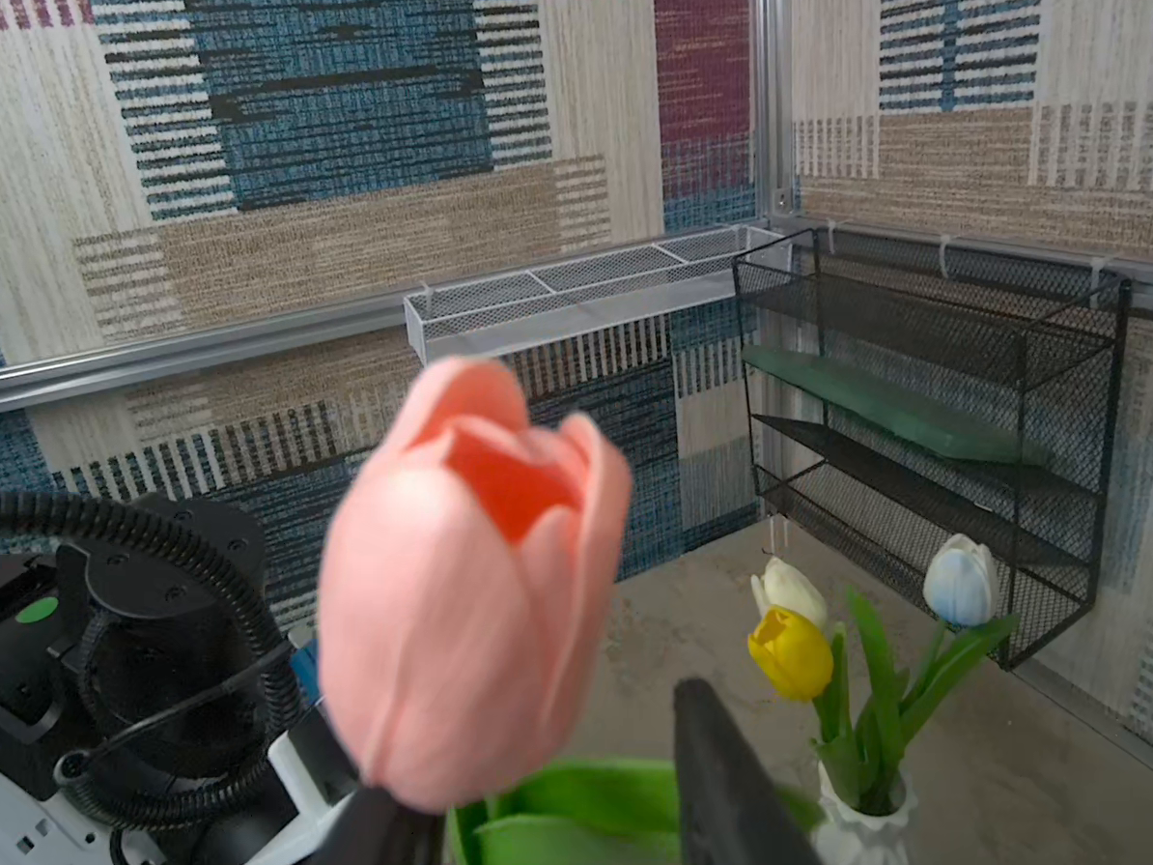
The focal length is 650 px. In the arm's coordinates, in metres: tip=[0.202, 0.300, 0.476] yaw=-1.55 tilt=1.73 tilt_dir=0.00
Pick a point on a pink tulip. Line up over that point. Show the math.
Pink tulip: at (461, 688)
Going straight down, the gripper lands at: (567, 727)
Offset right in the image ≈ -0.008 m
Offset up in the image ≈ -0.019 m, ignoring height (the point only appears above the landing spot because of the viewpoint)
Image right, in the arm's axes = (cos(yaw), sin(yaw)) = (cos(-1.55), sin(-1.55)) = (0.021, -1.000)
Image up, in the arm's axes = (-sin(yaw), cos(yaw)) = (1.000, 0.021)
Move = offset right × image right + offset up × image up = -0.008 × (0.021, -1.000) + (-0.019) × (1.000, 0.021) = (-0.019, 0.008) m
New position = tip + move = (0.202, 0.300) + (-0.019, 0.008) = (0.183, 0.308) m
Length of the move = √((-0.019)² + 0.008²) = 0.021 m
Lined up before the move (within 0.02 m)? 0.021 ≥ 0.02, so no
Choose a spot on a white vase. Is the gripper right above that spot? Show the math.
White vase: at (859, 846)
Going straight down, the gripper lands at: (567, 727)
Offset right in the image ≈ 0.133 m
Offset up in the image ≈ 0.200 m, ignoring height (the point only appears below the landing spot because of the viewpoint)
Image right, in the arm's axes = (cos(yaw), sin(yaw)) = (cos(-1.55), sin(-1.55)) = (0.021, -1.000)
Image up, in the arm's axes = (-sin(yaw), cos(yaw)) = (1.000, 0.021)
Move = offset right × image right + offset up × image up = 0.133 × (0.021, -1.000) + 0.200 × (1.000, 0.021) = (0.203, -0.129) m
New position = tip + move = (0.202, 0.300) + (0.203, -0.129) = (0.405, 0.171) m
Length of the move = √(0.203² + (-0.129)²) = 0.241 m
Lined up (within 0.02 m)? 0.241 ≥ 0.02, so no
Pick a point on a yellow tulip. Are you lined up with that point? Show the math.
Yellow tulip: at (789, 648)
Going straight down, the gripper lands at: (567, 727)
Offset right in the image ≈ 0.088 m
Offset up in the image ≈ 0.178 m
Image right, in the arm's axes = (cos(yaw), sin(yaw)) = (cos(-1.55), sin(-1.55)) = (0.021, -1.000)
Image up, in the arm's axes = (-sin(yaw), cos(yaw)) = (1.000, 0.021)
Move = offset right × image right + offset up × image up = 0.088 × (0.021, -1.000) + 0.178 × (1.000, 0.021) = (0.180, -0.084) m
New position = tip + move = (0.202, 0.300) + (0.180, -0.084) = (0.382, 0.216) m
Length of the move = √(0.180² + (-0.084)²) = 0.199 m
Lined up (within 0.02 m)? 0.199 ≥ 0.02, so no
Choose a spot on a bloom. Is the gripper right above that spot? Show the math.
Bloom: at (963, 571)
Going straight down, the gripper lands at: (567, 727)
Offset right in the image ≈ 0.192 m
Offset up in the image ≈ 0.221 m
Image right, in the arm's axes = (cos(yaw), sin(yaw)) = (cos(-1.55), sin(-1.55)) = (0.021, -1.000)
Image up, in the arm's axes = (-sin(yaw), cos(yaw)) = (1.000, 0.021)
Move = offset right × image right + offset up × image up = 0.192 × (0.021, -1.000) + 0.221 × (1.000, 0.021) = (0.225, -0.187) m
New position = tip + move = (0.202, 0.300) + (0.225, -0.187) = (0.427, 0.113) m
Length of the move = √(0.225² + (-0.187)²) = 0.293 m
Lined up (within 0.02 m)? 0.293 ≥ 0.02, so no
